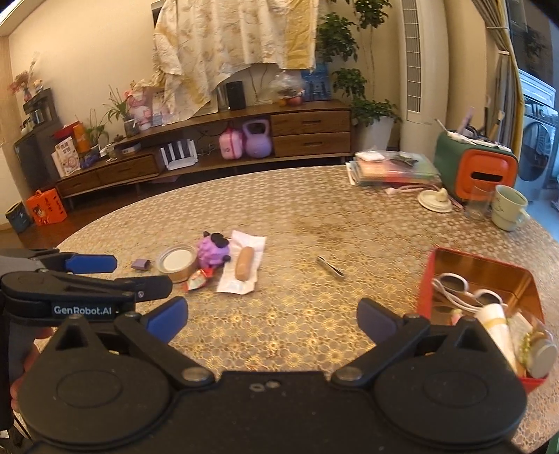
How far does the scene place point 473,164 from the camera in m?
0.42

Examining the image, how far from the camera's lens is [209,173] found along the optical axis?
1807 mm

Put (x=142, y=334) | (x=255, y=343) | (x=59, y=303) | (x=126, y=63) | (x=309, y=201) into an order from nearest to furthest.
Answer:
(x=142, y=334) < (x=59, y=303) < (x=255, y=343) < (x=309, y=201) < (x=126, y=63)

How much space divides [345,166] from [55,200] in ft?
7.89

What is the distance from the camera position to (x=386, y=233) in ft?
1.47

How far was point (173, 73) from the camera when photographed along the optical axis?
1425 millimetres

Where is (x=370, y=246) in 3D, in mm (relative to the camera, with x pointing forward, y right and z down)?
(426, 165, 13)

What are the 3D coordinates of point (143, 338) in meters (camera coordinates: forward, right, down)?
(0.068, -0.040, 0.031)

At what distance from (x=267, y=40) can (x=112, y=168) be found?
4.741ft

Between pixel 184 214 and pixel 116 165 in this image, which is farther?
pixel 116 165

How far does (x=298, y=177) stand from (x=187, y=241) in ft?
1.08

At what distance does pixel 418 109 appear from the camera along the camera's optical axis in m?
1.36

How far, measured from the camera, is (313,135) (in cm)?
155.0

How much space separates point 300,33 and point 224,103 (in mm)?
765

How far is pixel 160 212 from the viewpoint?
613 mm

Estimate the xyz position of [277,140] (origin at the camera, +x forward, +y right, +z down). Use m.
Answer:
(1.582, 0.023, -0.627)

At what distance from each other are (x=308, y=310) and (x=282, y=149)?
1442 millimetres

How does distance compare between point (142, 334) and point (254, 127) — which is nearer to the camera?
point (142, 334)

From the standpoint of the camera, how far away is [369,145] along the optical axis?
5.178 feet

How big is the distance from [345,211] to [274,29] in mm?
1543

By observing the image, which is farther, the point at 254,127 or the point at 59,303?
the point at 254,127

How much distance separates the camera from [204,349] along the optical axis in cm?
30.6

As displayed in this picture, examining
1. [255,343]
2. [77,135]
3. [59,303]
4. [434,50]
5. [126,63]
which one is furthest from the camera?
[77,135]
